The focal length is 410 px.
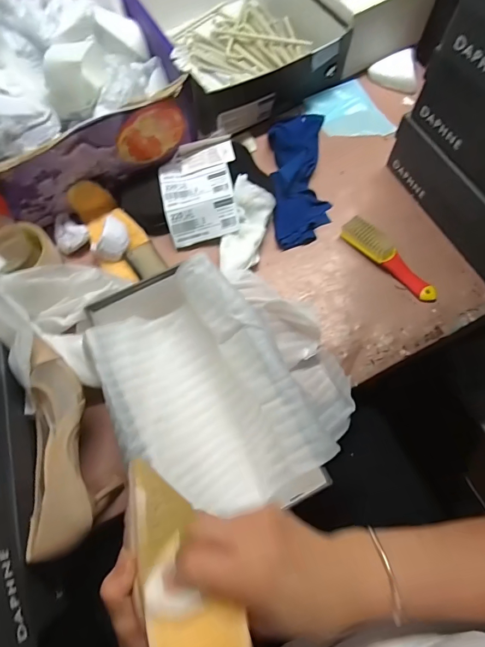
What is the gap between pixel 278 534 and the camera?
261 mm

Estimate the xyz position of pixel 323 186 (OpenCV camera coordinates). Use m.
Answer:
(0.124, -0.212, 0.640)

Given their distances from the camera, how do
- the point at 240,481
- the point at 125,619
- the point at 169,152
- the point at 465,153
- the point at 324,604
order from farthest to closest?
1. the point at 169,152
2. the point at 465,153
3. the point at 240,481
4. the point at 125,619
5. the point at 324,604

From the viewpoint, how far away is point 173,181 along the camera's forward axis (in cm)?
60.4

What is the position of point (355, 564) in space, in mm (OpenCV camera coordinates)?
(73, 157, 265)

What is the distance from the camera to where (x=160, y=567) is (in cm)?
27.7

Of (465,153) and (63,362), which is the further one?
(465,153)

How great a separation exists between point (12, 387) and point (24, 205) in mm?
270

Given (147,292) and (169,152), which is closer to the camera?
(147,292)

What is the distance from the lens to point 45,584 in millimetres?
395

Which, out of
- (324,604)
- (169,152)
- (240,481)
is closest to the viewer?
(324,604)

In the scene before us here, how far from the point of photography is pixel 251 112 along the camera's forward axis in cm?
64.0

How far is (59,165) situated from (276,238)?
12.21 inches

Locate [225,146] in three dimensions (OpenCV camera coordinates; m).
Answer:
(-0.026, -0.264, 0.616)

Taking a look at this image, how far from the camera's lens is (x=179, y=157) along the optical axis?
61.8 cm

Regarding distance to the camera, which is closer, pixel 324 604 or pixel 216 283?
pixel 324 604

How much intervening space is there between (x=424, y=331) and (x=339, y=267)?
142 mm

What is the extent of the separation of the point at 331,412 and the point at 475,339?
500 mm

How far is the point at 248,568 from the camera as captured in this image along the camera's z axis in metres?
0.241

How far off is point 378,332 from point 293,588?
0.370 meters

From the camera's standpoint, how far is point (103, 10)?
0.575 meters

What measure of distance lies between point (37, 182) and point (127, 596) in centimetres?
49.5

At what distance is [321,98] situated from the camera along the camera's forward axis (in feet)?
2.268
